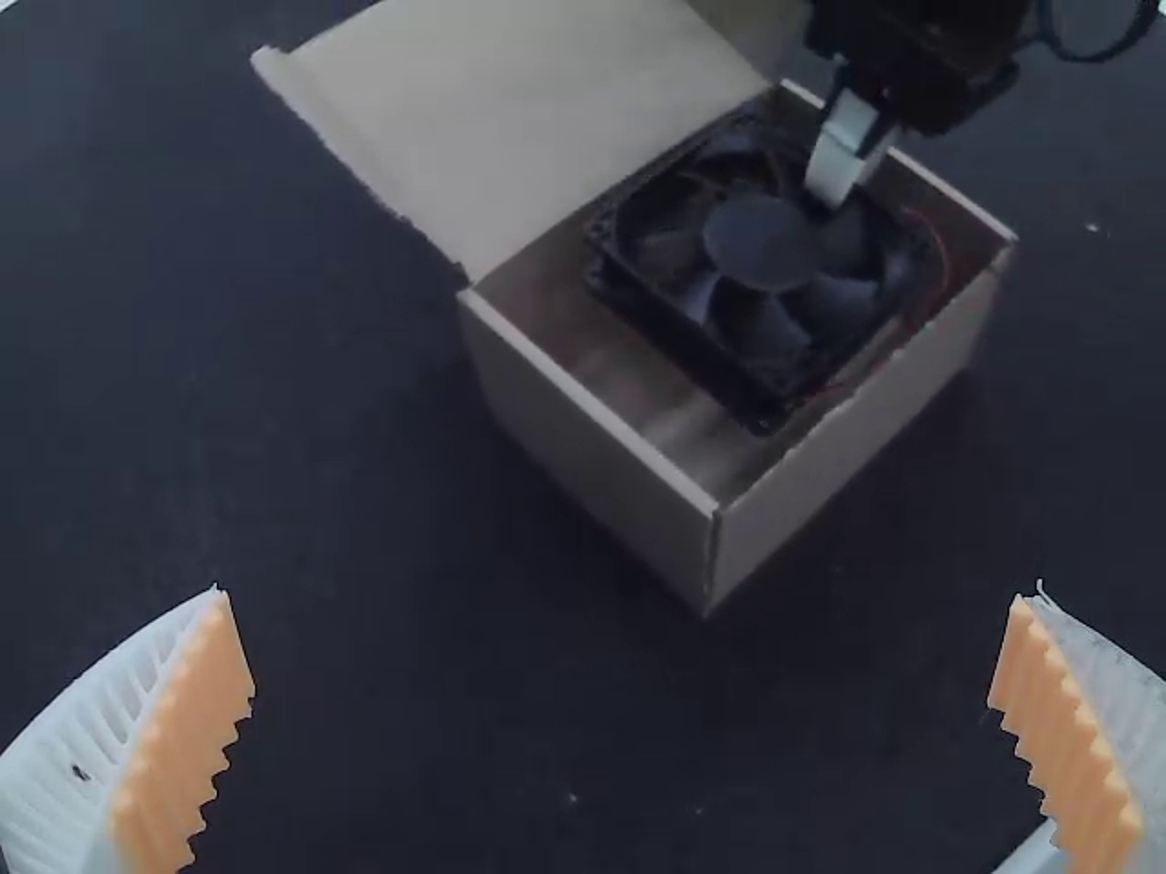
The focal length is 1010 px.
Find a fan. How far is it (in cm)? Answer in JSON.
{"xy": [784, 283], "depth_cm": 33.5}
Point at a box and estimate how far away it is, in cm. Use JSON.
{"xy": [496, 117], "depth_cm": 36.6}
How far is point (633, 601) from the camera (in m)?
0.387
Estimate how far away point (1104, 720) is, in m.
0.100
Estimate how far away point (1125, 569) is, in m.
0.384
